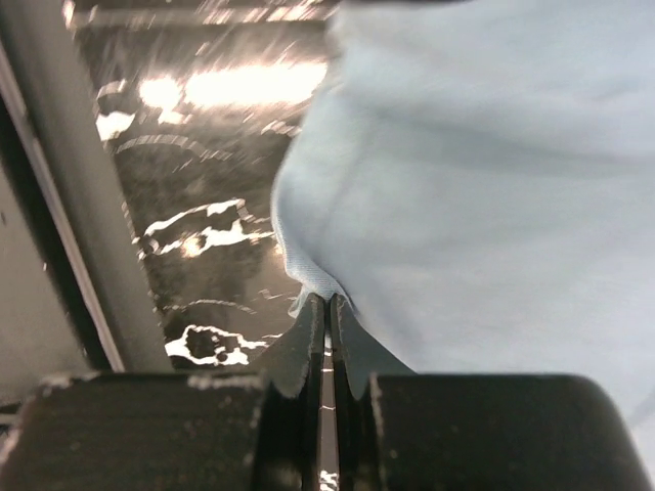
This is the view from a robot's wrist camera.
Checking: how far is the spot at pixel (319, 96) from my camera right now? No need to be exact. Write numbers in words. -> One hundred thirty-five millimetres
Checking: how far is the spot at pixel (393, 286) from my camera right now? No need to be exact. Write numbers in words. -> One hundred sixty-six millimetres
Checking: how far is the spot at pixel (83, 222) from my camera right now? No need to be exact. Write numbers in words. -> One hundred sixty-four millimetres
Checking: how far is the spot at pixel (331, 310) from my camera right now? No need to be exact. Write numbers in words. -> One hundred twenty-six millimetres
Checking: how far is the spot at pixel (572, 310) from my camera right now? No need to be exact. Write numbers in words. -> One hundred sixty-six millimetres
